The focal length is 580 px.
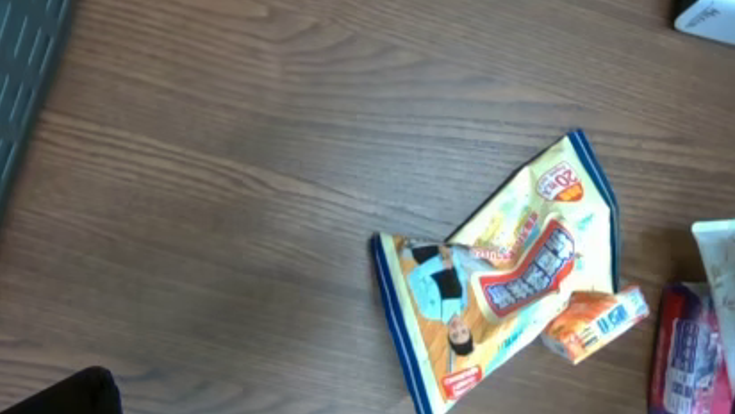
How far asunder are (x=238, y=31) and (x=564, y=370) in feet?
1.233

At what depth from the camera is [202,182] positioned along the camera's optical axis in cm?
44.7

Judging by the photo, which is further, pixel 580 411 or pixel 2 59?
pixel 580 411

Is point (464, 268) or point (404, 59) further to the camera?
point (404, 59)

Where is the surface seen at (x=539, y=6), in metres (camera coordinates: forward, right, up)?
(0.473, 0.145, 0.169)

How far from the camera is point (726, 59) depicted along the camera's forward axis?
48.6cm

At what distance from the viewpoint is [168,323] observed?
44.3 centimetres

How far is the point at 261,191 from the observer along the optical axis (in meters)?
0.451

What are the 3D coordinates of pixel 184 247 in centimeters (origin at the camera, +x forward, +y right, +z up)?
(44.5, -13.5, -3.0)

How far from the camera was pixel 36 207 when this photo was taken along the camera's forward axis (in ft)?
1.434

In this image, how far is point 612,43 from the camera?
0.477 metres

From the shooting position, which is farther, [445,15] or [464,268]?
[445,15]

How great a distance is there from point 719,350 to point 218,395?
0.378 m

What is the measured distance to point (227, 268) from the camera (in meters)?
0.447

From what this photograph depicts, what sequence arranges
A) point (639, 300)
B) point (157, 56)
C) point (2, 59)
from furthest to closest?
point (157, 56)
point (639, 300)
point (2, 59)

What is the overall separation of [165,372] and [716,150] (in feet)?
1.601

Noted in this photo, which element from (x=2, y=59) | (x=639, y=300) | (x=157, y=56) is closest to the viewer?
(x=2, y=59)

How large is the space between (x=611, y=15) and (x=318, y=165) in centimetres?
28.1

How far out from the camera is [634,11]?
18.89 inches

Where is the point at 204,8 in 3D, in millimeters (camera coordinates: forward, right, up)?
(450, -123, 152)

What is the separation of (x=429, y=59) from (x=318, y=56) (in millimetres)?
88

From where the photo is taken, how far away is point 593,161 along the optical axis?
1.491ft

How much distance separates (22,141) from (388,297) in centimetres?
28.0
